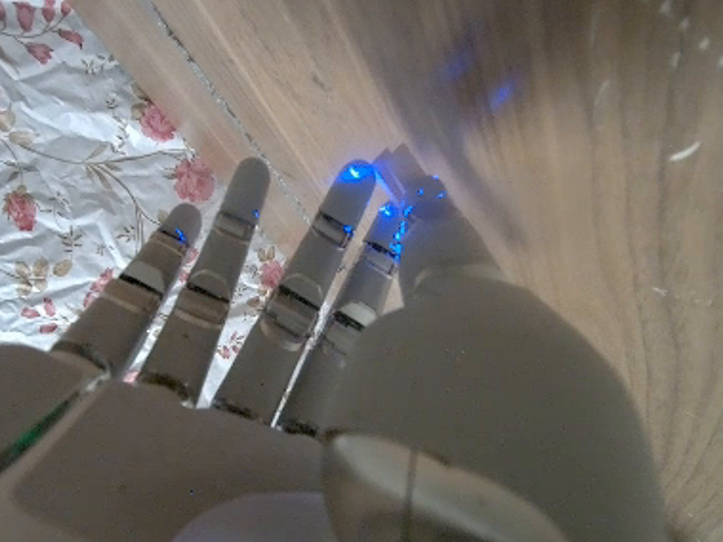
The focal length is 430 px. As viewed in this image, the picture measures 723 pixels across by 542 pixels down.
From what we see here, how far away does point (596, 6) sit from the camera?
0.10 metres

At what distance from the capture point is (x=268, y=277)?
2.304 ft

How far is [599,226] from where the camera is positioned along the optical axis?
0.462ft

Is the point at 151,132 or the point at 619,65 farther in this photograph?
the point at 151,132

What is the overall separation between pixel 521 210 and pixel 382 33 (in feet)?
0.24

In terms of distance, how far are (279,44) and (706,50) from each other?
0.488 ft

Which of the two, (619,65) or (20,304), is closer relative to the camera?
(619,65)

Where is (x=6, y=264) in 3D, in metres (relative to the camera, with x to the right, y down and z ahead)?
(-0.421, -0.009, 0.447)

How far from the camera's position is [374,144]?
0.653 feet

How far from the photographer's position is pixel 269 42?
0.19 metres

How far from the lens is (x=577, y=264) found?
163 millimetres

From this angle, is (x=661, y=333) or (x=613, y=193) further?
(x=661, y=333)

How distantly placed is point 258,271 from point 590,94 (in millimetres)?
622

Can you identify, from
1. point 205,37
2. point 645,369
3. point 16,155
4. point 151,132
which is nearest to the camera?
point 645,369

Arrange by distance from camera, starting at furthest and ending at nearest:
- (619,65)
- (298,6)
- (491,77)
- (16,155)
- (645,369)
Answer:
(16,155), (645,369), (298,6), (491,77), (619,65)

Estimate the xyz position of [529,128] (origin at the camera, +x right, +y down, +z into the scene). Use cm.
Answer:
(4.5, -3.5, 13.1)

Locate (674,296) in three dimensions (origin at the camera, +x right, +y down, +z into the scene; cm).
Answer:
(9.0, 0.8, 14.2)

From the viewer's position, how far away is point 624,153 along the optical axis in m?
0.12

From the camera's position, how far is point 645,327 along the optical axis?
0.17 m

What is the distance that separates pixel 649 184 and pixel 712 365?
0.07 metres

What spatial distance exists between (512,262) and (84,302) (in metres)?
0.54

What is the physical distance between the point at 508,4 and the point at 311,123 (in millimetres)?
135

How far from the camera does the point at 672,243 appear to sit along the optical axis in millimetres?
127
